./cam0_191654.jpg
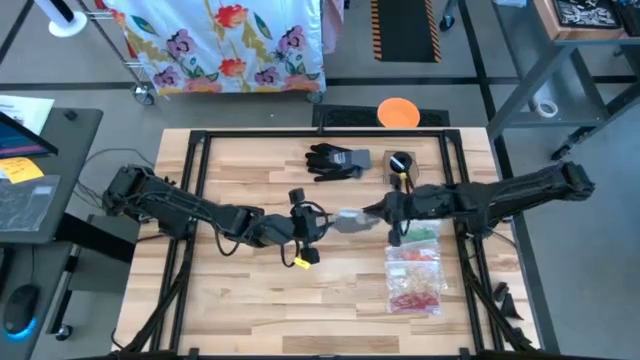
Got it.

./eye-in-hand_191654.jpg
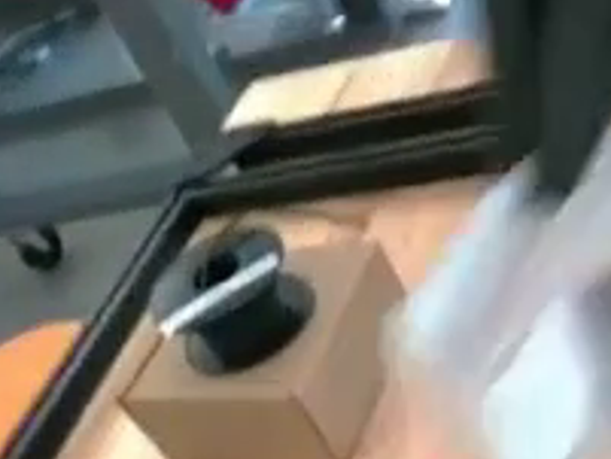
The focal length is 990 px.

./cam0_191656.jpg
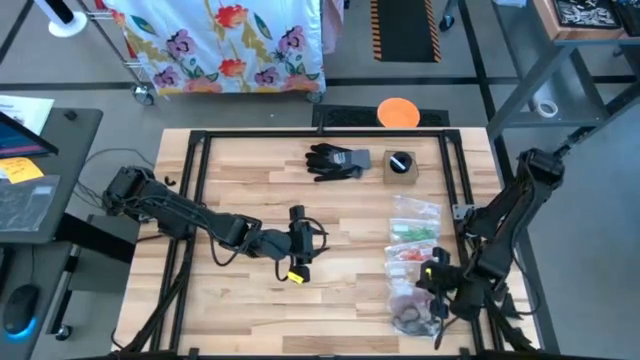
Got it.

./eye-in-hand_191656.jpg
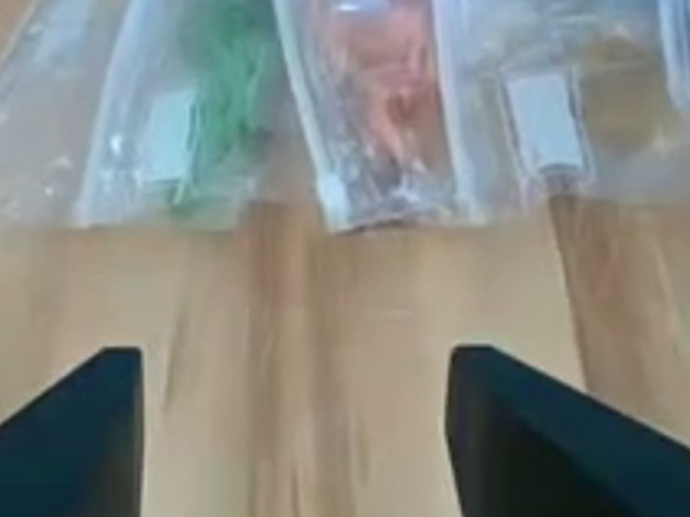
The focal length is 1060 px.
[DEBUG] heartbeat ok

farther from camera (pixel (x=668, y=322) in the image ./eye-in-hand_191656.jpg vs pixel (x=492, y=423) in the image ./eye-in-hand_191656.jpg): pixel (x=668, y=322) in the image ./eye-in-hand_191656.jpg
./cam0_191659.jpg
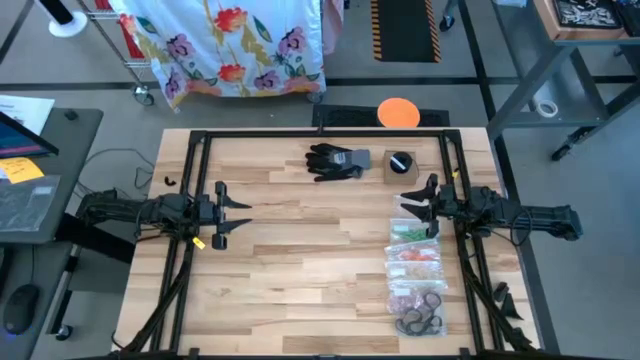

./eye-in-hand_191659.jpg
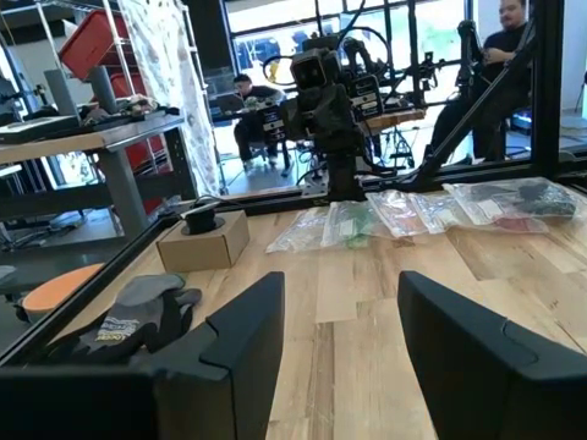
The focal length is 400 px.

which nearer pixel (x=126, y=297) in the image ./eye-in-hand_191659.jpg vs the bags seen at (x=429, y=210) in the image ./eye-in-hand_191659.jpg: pixel (x=126, y=297) in the image ./eye-in-hand_191659.jpg
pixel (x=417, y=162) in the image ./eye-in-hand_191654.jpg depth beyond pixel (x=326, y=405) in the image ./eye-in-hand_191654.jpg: 16.9 cm
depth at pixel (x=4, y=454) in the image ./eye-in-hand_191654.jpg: 55.1 cm
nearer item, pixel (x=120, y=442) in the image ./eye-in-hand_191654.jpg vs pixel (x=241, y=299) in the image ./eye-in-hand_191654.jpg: pixel (x=241, y=299) in the image ./eye-in-hand_191654.jpg
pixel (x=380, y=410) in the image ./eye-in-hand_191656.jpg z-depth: 34.1 cm
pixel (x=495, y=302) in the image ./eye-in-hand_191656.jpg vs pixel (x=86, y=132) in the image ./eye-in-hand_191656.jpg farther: pixel (x=86, y=132) in the image ./eye-in-hand_191656.jpg
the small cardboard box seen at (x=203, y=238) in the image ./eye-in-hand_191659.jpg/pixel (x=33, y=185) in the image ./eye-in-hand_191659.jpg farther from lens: pixel (x=33, y=185) in the image ./eye-in-hand_191659.jpg
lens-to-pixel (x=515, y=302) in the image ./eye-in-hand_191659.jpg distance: 34.9 cm
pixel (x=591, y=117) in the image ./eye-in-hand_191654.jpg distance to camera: 18.5 cm
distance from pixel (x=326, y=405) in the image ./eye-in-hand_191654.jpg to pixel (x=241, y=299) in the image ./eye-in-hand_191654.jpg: 6.0 cm
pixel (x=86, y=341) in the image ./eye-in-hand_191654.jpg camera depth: 61.0 cm
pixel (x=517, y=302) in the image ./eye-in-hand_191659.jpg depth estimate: 34.9 cm
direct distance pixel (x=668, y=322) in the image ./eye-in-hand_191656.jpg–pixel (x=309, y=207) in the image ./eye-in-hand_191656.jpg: 13.1 cm
